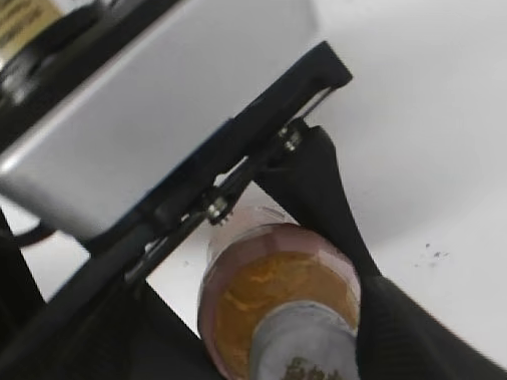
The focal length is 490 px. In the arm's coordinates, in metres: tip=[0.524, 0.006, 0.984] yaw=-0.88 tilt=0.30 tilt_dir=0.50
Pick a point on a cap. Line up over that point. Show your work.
Cap: at (310, 378)
Spot straight below the gripper: (240, 290)
Offset right in the picture ≈ 0.015 m
Offset up in the picture ≈ -0.014 m
Picture right, in the arm's axes = (cos(yaw), sin(yaw)) = (cos(-0.88), sin(-0.88)) = (0.637, -0.771)
Picture up, in the arm's axes = (-sin(yaw), cos(yaw)) = (0.771, 0.637)
Move = offset right · picture right + offset up · picture up = 0.015 · (0.637, -0.771) + (-0.014) · (0.771, 0.637) = (-0.001, -0.020) m
New position = tip + move = (0.524, 0.006) + (-0.001, -0.020) = (0.523, -0.014) m
Distance to move = √((-0.001)² + (-0.020)²) = 0.02002 m
Lined up before moving (within 0.02 m)? 0.02002 ≥ 0.02, so no
